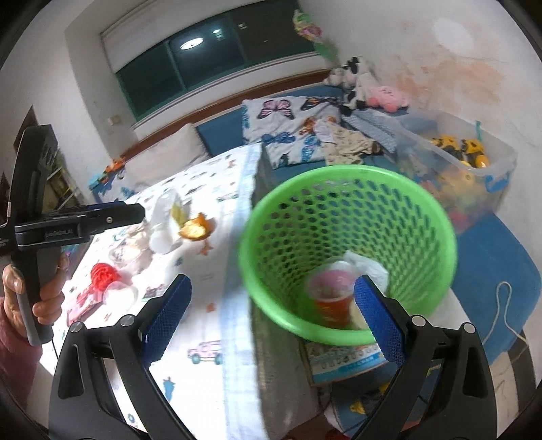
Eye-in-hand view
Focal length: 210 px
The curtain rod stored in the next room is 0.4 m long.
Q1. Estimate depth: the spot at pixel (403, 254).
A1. About 11.8 inches.

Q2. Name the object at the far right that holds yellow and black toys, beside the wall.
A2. A clear plastic bin

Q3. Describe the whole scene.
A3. A table with a patterned white cover holds assorted small items next to a round green basket with a few things inside. Behind them are blue bench seats with pillows, soft toys and a clear bin, below a dark window. Black gripper parts show at the edges, and a person's hand holds a black device on the left.

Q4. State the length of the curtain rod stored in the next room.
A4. 0.4 m

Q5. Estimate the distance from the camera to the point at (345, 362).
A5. The point at (345, 362) sits about 12.1 inches away.

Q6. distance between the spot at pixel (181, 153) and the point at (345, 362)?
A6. Around 51.3 inches.

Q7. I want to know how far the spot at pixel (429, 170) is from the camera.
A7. It's 19.4 inches away.

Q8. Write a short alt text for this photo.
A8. A gripper camera's view of a cluttered table and a cushioned bench seat inside what looks like a camper van.

